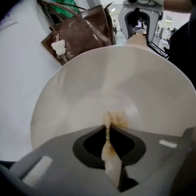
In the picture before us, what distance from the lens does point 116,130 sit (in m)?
0.082

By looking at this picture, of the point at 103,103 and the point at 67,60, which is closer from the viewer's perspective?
the point at 103,103

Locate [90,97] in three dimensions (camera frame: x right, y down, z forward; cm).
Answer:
(-2.3, -0.3, 17.0)

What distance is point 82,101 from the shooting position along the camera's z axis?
0.172 m

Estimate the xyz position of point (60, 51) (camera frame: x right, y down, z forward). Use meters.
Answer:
(-0.189, -0.224, 0.215)

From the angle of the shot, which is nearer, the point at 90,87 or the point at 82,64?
the point at 82,64

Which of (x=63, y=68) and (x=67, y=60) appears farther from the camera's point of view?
(x=67, y=60)

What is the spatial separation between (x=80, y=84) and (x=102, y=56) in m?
0.099

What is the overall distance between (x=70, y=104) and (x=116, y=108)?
0.137 meters

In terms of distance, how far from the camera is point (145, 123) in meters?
0.102

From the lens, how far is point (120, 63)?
123 millimetres

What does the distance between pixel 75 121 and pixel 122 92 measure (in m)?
0.155

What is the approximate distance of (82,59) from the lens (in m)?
0.135

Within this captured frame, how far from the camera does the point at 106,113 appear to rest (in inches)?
4.57

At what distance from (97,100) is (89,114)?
4.3cm

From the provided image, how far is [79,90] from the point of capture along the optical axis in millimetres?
172

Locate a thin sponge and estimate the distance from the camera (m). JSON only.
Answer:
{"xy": [114, 118], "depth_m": 0.111}

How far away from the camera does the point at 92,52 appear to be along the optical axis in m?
0.124
